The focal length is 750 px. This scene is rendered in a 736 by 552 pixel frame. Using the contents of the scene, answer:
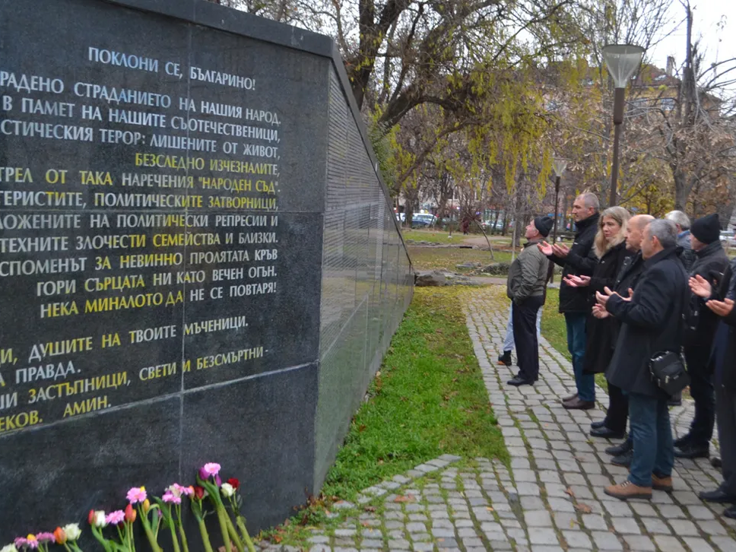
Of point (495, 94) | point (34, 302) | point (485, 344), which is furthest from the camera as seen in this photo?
point (495, 94)

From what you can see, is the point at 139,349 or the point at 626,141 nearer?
the point at 139,349

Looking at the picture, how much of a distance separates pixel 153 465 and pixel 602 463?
136 inches

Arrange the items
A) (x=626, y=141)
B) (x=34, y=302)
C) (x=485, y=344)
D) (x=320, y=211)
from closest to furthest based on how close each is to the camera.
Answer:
1. (x=34, y=302)
2. (x=320, y=211)
3. (x=485, y=344)
4. (x=626, y=141)

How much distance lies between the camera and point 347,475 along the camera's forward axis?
195 inches

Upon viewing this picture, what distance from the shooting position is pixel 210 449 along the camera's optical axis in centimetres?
371

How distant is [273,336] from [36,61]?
70.1 inches

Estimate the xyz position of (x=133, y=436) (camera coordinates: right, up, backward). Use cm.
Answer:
(-105, -71, -335)

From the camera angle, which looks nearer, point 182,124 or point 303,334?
point 182,124

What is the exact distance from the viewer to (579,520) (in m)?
4.46

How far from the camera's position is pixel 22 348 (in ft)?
9.51

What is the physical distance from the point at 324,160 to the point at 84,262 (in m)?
1.55

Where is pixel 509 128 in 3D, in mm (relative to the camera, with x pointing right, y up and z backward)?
(2617, 2729, -13810)

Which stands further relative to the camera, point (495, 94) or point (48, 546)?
point (495, 94)

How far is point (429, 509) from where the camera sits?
4.50 metres

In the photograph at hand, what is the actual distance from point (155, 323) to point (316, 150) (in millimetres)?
1339

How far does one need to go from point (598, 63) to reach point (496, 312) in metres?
6.11

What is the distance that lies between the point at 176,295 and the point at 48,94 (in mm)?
1028

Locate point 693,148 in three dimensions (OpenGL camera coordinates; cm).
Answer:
(643, 252, -1467)

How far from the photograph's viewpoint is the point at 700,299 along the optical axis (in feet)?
17.9

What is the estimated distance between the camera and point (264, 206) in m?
3.85

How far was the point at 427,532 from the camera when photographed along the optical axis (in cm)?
419

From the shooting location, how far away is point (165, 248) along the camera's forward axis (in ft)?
11.0
